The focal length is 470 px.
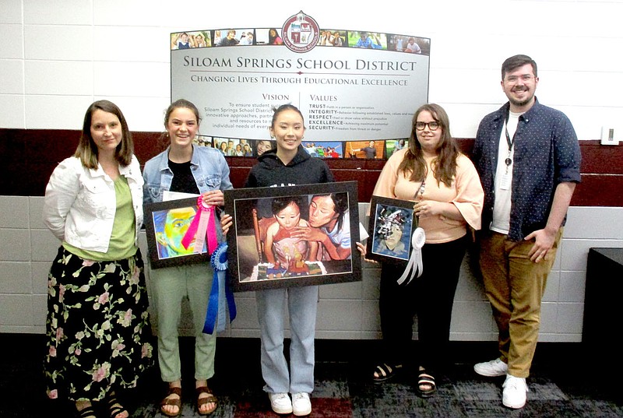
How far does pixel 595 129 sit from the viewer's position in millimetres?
2742

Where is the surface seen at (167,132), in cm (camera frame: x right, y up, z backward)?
(-69, 36, -224)

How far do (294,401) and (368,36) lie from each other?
1.99m

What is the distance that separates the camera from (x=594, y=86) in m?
2.71

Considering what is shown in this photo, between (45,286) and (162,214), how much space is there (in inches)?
48.5

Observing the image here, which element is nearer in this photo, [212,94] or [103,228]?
[103,228]

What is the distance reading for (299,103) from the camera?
270 centimetres

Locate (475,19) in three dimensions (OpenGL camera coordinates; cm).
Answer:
(93, 107, -266)

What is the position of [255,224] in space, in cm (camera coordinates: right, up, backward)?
(-25, -7, -213)

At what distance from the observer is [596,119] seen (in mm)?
2736

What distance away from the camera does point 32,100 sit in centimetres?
272

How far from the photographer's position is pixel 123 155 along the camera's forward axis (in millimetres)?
2141

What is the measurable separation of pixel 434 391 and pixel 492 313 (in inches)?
24.3

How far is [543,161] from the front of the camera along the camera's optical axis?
2.36m

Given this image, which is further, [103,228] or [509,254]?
[509,254]

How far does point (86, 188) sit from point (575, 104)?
8.73 ft

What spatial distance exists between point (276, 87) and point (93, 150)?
1061 mm

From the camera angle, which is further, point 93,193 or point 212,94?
point 212,94

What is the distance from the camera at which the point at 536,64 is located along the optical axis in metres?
2.47

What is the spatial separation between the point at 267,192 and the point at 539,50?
181 centimetres

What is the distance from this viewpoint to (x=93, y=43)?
267cm
